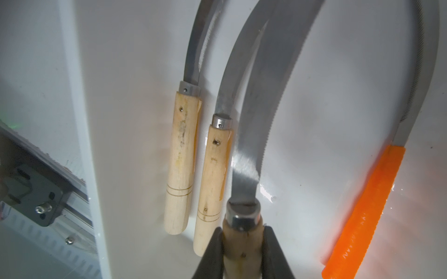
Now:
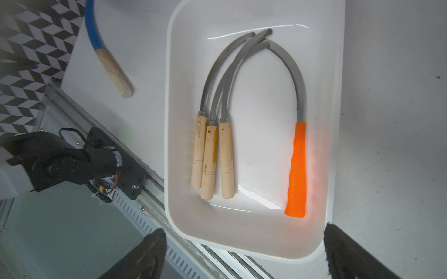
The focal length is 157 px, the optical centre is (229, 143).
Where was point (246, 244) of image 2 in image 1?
out of view
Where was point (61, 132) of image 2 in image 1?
out of view
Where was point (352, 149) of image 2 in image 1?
out of view
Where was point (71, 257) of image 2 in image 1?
out of view
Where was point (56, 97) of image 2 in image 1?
out of view
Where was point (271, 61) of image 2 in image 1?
out of view
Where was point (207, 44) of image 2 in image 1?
out of view
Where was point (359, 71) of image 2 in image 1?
out of view
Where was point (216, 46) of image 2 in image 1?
out of view
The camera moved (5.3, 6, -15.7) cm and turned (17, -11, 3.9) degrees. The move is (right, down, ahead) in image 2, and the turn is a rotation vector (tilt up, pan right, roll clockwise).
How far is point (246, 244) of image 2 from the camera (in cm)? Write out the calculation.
In image 1: out of view, so can't triangulate
Estimated depth ≈ 23.0 cm
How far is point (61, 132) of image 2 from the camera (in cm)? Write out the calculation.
In image 1: out of view, so can't triangulate
Estimated depth ≈ 40.3 cm
